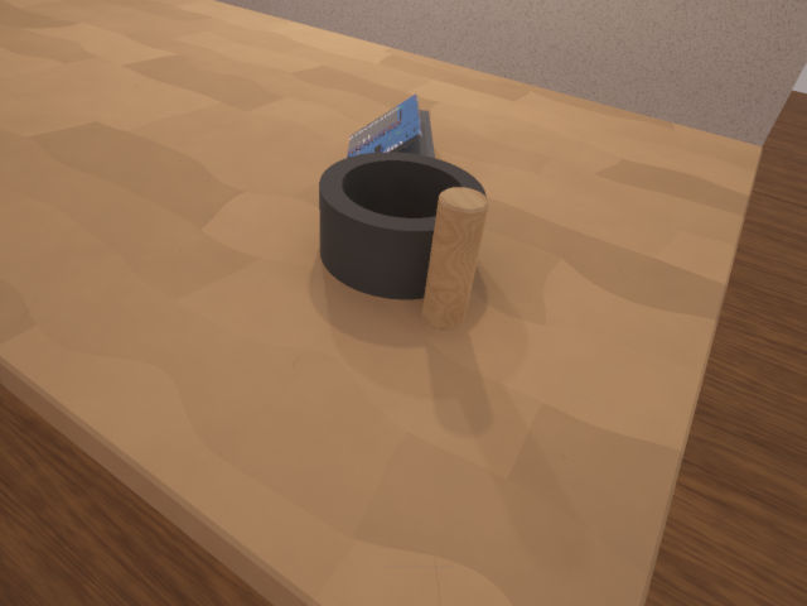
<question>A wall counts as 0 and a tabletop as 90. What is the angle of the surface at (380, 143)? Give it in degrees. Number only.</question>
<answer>53</answer>
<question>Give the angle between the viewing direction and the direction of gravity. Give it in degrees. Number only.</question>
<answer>51</answer>
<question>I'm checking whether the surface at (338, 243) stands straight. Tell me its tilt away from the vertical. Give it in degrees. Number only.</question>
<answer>0</answer>
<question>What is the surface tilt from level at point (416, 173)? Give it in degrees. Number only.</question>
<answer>90</answer>
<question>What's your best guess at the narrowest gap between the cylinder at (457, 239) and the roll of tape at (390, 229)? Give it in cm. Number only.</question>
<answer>0.6</answer>
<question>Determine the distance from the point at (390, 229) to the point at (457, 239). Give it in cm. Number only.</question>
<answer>4.4</answer>
